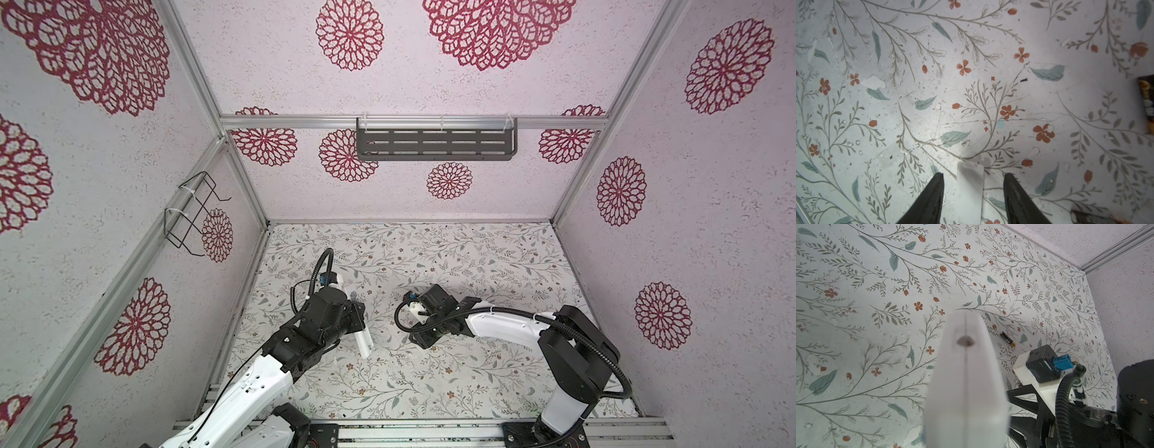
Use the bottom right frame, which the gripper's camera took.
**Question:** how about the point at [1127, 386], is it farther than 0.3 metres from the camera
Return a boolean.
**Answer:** false

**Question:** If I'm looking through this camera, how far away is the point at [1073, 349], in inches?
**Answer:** The point at [1073, 349] sits about 20.7 inches away.

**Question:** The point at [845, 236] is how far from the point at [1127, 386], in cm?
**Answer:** Roughly 42.0 centimetres.

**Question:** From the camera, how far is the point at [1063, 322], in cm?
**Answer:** It's roughly 54.0 centimetres from the lens.

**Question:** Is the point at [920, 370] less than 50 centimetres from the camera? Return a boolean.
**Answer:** true

